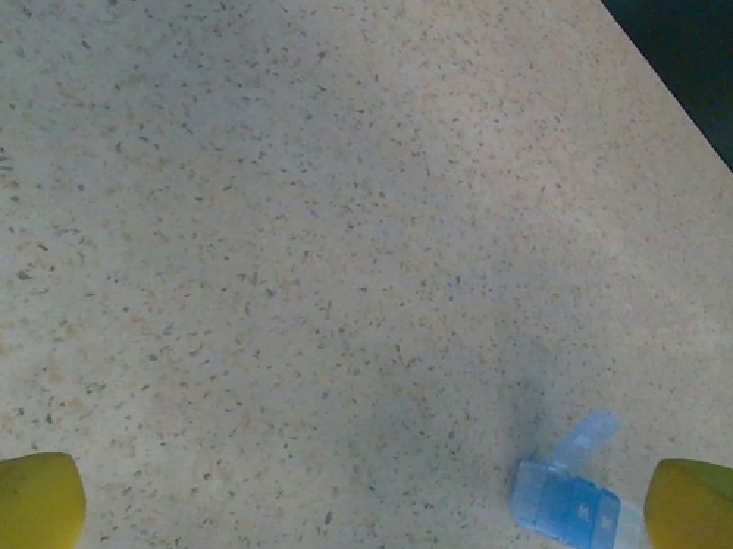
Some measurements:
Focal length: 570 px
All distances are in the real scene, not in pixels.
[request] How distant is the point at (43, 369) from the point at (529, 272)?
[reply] 274 mm.
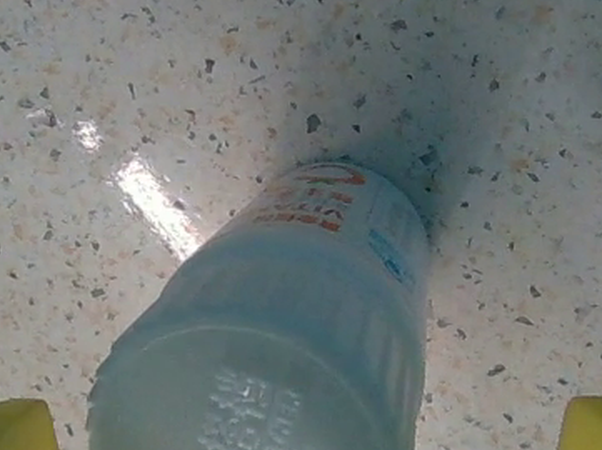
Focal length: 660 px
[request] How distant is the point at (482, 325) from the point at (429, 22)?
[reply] 71 mm.
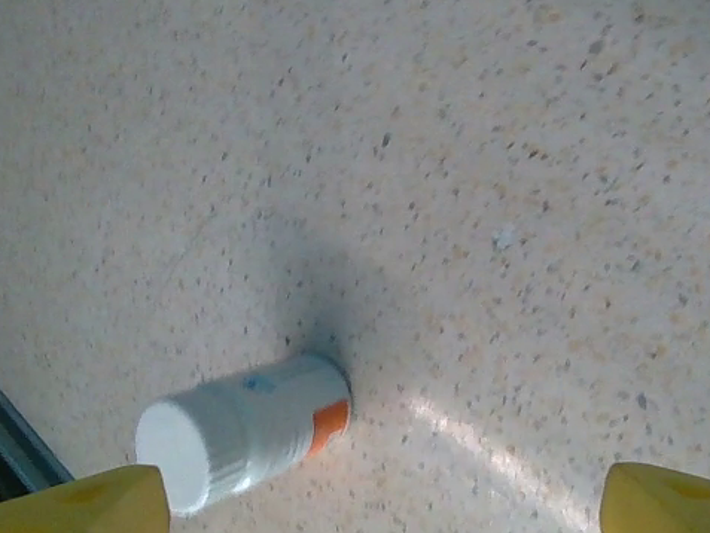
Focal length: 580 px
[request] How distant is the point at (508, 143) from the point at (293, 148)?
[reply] 102 mm.
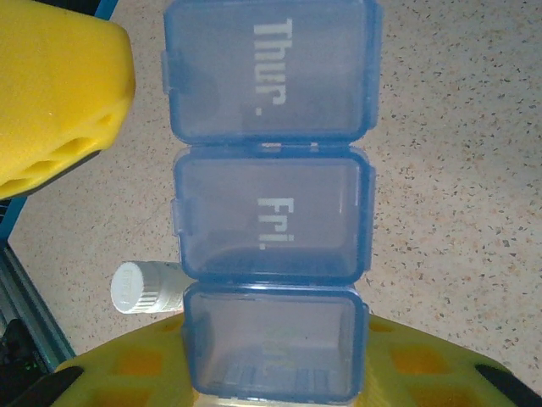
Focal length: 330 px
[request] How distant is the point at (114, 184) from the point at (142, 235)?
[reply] 97 mm.
